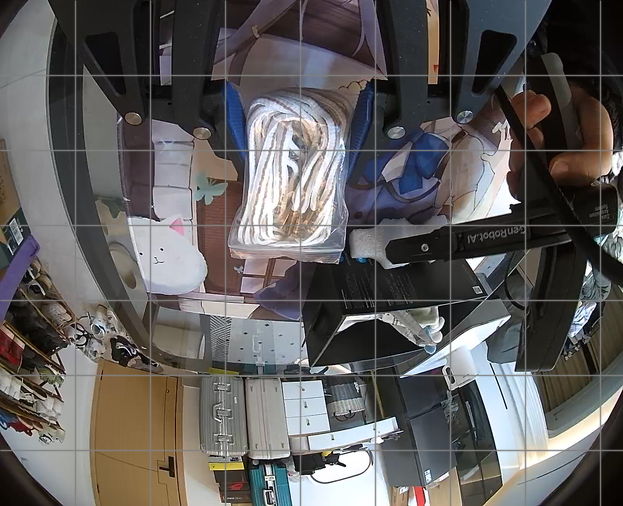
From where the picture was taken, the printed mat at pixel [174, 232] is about 19 centimetres away.
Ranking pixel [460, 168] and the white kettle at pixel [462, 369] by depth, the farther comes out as the white kettle at pixel [462, 369].
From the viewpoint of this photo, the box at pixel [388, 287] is 18 centimetres away.
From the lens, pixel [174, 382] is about 172 centimetres away.
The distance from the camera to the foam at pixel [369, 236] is 19 centimetres.
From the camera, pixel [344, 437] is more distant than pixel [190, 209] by 119 centimetres.
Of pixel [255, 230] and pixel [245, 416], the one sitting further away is pixel [245, 416].
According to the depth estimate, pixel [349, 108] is 9 centimetres from the camera.
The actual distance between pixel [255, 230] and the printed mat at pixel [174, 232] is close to 10 centimetres.
